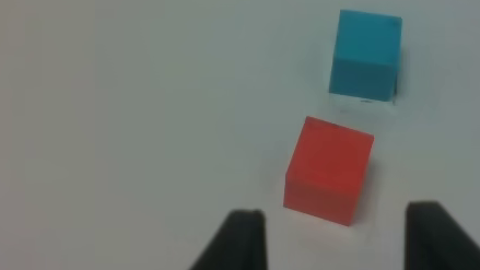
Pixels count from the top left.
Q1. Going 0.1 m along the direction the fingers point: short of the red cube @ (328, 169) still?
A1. yep

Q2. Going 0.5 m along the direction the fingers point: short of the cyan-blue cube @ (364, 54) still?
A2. nope

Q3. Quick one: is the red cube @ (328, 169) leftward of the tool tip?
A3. nope

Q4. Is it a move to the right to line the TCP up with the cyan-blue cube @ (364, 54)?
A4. yep

